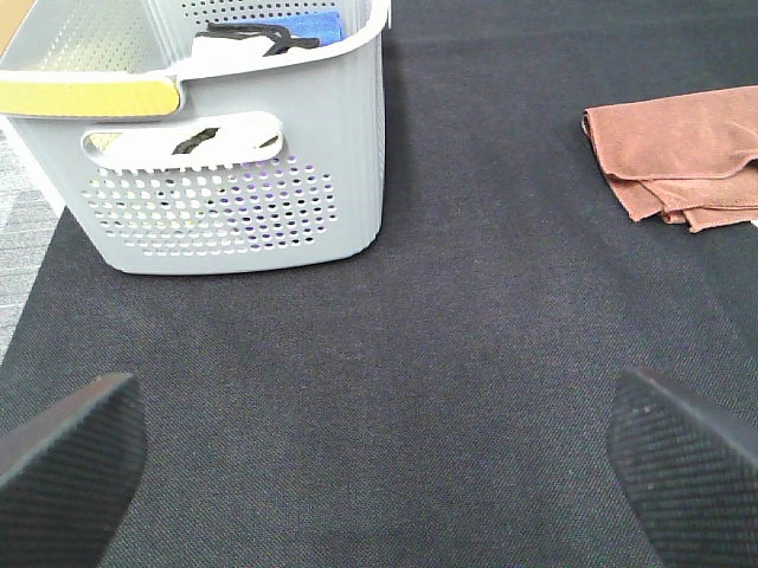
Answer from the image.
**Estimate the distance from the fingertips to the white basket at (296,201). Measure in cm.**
~28.6 cm

